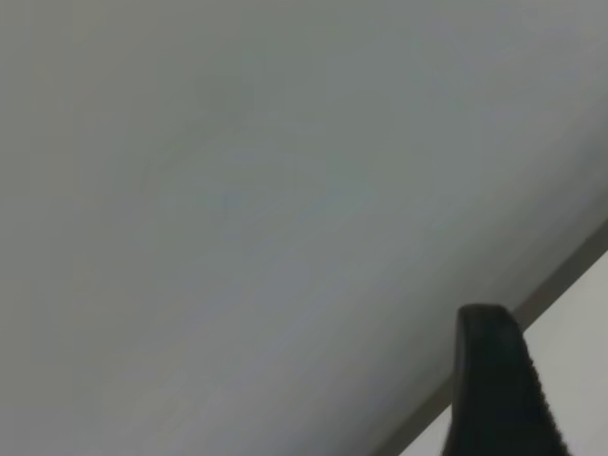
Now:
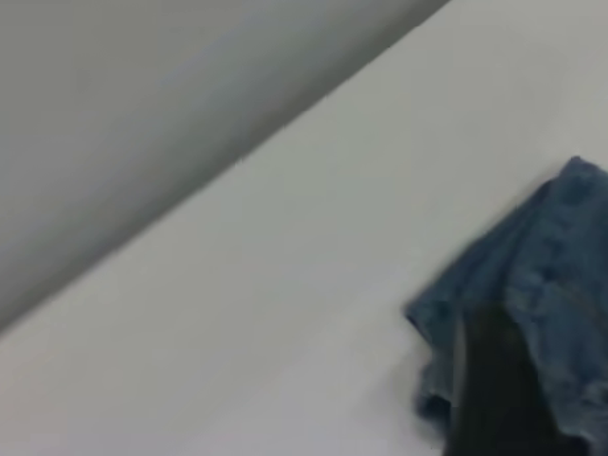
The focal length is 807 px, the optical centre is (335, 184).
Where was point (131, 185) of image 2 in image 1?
[359, 390]
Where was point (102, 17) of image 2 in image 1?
[309, 205]
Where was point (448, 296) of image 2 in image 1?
out of view
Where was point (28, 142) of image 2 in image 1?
[232, 368]
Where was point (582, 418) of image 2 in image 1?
out of view
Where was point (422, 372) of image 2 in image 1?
out of view
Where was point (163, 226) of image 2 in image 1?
[408, 454]
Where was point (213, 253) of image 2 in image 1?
out of view
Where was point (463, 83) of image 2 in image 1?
out of view
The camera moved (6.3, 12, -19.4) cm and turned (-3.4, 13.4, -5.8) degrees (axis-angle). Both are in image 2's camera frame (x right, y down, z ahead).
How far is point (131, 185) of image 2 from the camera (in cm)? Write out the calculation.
Same point in image 1: (359, 390)
Lens distortion: small
Corrected for the turn = (359, 390) rotated by (3.4, -13.4, 5.8) degrees = (150, 336)
Disparity in y = 336 - 185 = 151 px
Pixels from centre = 336 - 184 = 152 px
Depth = (focal length × move down - pixels from centre × move ahead) / disparity = (807 × 12 - 152 × (-19.4)) / 151 = (9684 - (-2948.8)) / 151 = 12632.8 / 151 = 83.7 cm
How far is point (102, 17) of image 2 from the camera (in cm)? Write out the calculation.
Same point in image 1: (309, 205)
Lens distortion: small
Corrected for the turn = (309, 205) rotated by (3.4, -13.4, 5.8) degrees = (116, 144)
Disparity in y = 144 - 17 = 127 px
Pixels from centre = 144 - 184 = -40 px
Depth = (focal length × move down - pixels from centre × move ahead) / disparity = (807 × 12 - (-40) × (-19.4)) / 127 = (9684 - 776) / 127 = 8908 / 127 = 70.1 cm
